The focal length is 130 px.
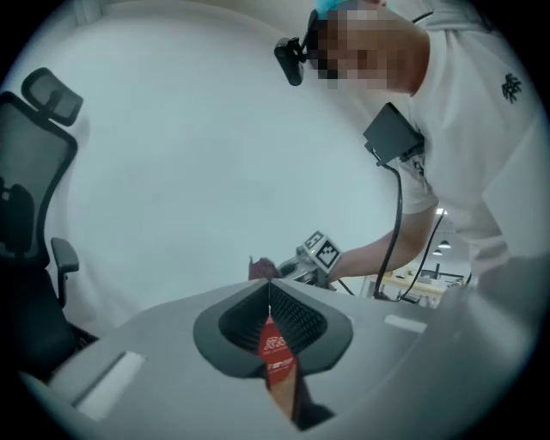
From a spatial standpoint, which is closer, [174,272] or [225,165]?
[174,272]

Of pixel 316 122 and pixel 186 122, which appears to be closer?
pixel 186 122

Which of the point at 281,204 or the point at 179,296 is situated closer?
the point at 179,296

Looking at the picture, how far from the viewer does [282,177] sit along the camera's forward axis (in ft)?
2.087

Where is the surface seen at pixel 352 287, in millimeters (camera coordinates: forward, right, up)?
(948, 667, -589)

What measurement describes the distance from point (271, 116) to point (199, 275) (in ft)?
2.820

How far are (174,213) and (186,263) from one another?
7.63 inches

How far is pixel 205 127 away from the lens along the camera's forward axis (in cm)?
46.2

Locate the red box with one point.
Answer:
(275,349)

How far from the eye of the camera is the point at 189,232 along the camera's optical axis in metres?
0.438

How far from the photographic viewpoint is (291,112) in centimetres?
67.7

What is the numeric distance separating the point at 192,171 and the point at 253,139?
321 millimetres

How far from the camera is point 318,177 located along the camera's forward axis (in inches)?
29.65

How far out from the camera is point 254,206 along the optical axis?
0.569m

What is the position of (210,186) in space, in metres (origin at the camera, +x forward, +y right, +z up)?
(0.480, -0.262, 0.130)

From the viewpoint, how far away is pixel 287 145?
2.153 feet

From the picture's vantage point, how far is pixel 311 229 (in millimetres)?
716

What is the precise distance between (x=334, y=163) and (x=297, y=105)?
1.576 feet
